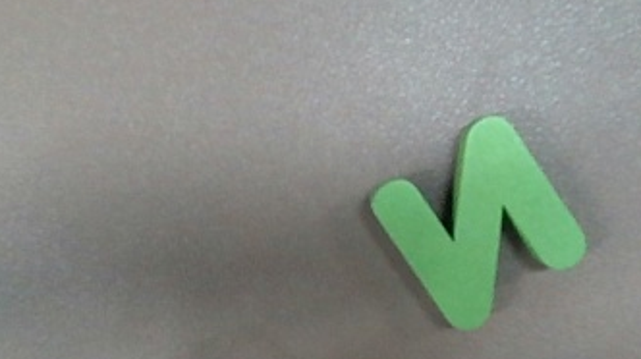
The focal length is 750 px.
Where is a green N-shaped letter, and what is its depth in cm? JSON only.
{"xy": [497, 184], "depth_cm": 13.6}
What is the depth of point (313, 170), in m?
0.144
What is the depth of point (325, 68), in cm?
14.2
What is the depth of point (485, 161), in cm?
13.5
